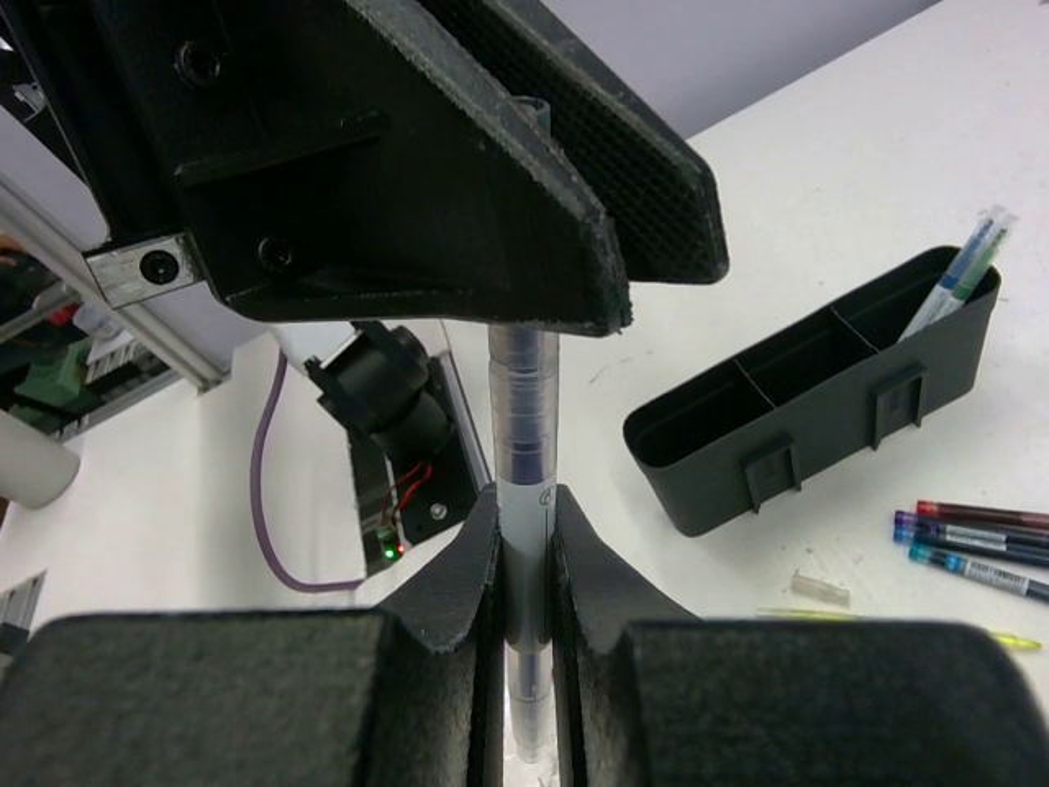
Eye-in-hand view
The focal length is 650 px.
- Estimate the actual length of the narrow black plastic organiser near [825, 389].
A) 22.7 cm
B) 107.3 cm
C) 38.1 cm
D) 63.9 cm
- A) 22.7 cm
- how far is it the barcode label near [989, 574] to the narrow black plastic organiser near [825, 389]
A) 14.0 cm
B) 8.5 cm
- A) 14.0 cm
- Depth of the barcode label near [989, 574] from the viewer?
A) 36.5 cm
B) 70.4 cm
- A) 36.5 cm
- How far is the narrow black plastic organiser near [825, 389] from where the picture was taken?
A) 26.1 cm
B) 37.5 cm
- B) 37.5 cm
